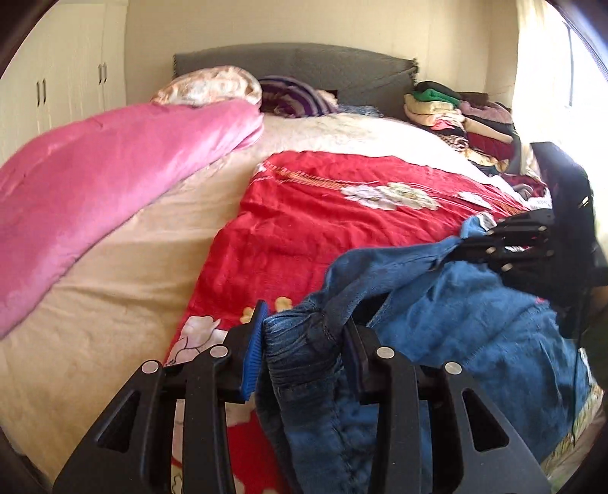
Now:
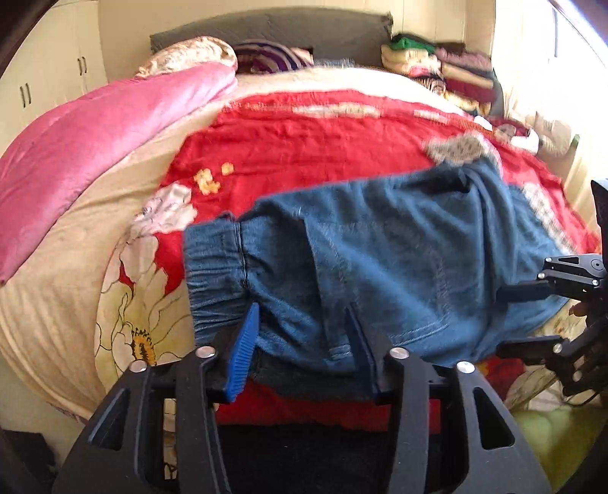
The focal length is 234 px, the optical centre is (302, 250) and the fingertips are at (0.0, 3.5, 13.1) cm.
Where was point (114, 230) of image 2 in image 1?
[131, 362]
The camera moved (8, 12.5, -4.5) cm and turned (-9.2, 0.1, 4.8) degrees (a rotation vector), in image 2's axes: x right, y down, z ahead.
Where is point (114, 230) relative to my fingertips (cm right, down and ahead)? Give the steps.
Match in image 1: (131, 362)
Lens distortion: too large to triangulate
Depth ≈ 22.8 cm
Right of the camera ≈ -24.1 cm
Down from the camera ≈ -2.6 cm
Offset = (right, down, depth) - fingertips = (-24.1, -2.6, 22.8) - (0.0, 3.5, 13.1) = (-24.1, -6.1, 9.7) cm
Between the fingers? no
